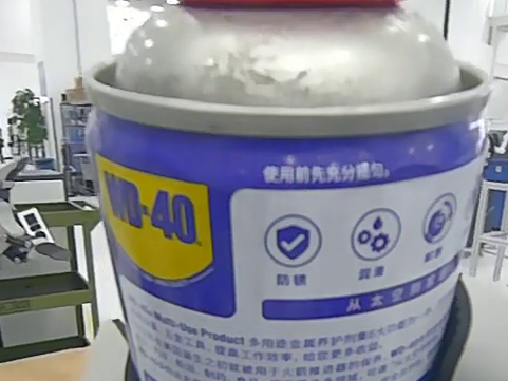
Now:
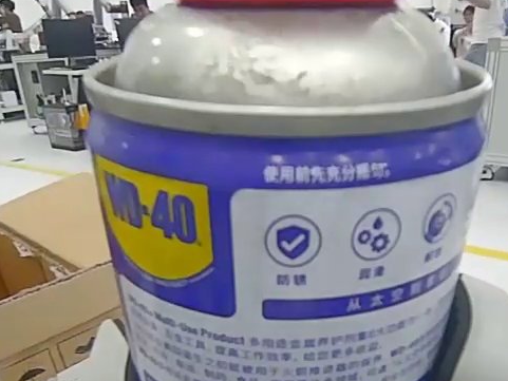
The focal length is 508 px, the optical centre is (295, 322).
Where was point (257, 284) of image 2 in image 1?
moved
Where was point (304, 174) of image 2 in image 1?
moved
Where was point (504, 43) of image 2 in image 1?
out of view
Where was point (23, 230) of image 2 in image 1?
out of view
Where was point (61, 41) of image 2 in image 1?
hidden
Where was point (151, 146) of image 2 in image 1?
on the gripper
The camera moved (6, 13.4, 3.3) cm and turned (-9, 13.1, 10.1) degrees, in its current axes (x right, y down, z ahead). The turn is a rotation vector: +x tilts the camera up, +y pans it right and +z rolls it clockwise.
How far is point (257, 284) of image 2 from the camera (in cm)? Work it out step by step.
Match in image 1: it moved, so can't triangulate
Estimated depth ≈ 6.8 cm
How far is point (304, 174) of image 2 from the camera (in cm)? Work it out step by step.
Match in image 1: it moved, so can't triangulate
Estimated depth ≈ 6.1 cm
